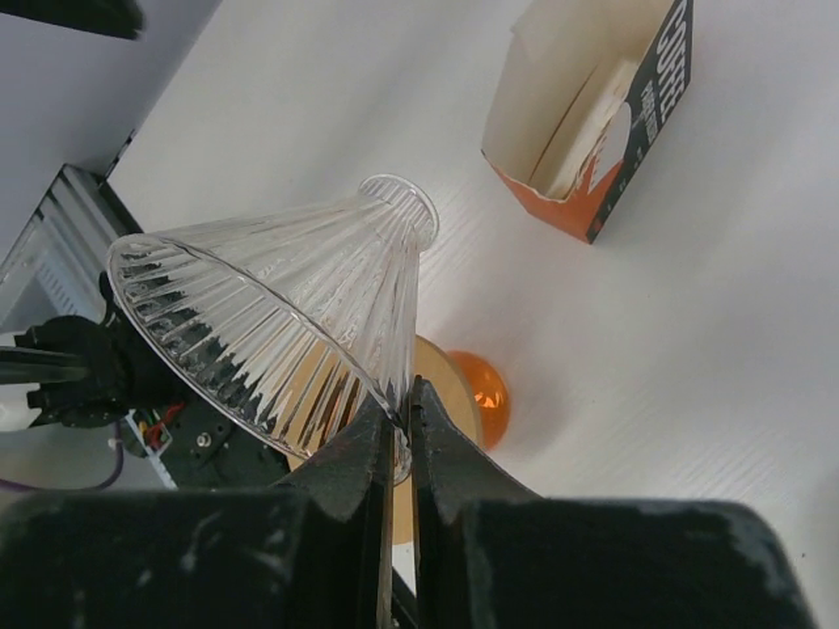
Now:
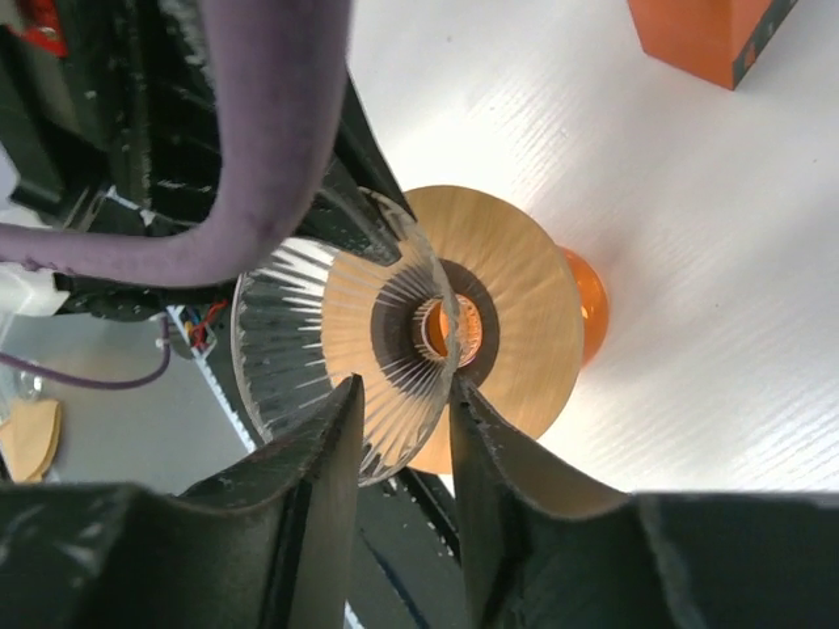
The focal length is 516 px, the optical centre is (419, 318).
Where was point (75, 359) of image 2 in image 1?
[11, 458]
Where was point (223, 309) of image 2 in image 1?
[180, 410]
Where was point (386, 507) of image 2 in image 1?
hidden
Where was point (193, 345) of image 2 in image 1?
[147, 444]
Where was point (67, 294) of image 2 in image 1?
[39, 410]
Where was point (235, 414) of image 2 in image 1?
hidden
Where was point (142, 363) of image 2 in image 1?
[89, 460]
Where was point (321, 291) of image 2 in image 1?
moved
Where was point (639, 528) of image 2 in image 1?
on the gripper
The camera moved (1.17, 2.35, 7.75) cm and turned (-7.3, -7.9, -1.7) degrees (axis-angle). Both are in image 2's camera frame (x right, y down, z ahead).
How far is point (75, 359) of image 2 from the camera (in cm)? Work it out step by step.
Same point in image 1: (11, 458)
Lens distortion: small
With the camera's turn undone = (11, 458) rotated by (7.3, 7.9, 1.7) degrees = (121, 370)
Parallax in x = 121 − 75 = 46 px
Pixels from centre = 121 − 419 = -298 px
Depth = (focal length × move right − pixels from centre × move ahead) / parallax = (516 × 1.17 − (-298) × 7.75) / 46 = (603.72 − (-2309.5)) / 46 = 2913.22 / 46 = 63.3 cm
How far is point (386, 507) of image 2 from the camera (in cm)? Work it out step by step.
Same point in image 1: hidden, so can't triangulate
Estimated depth ≈ 40.0 cm
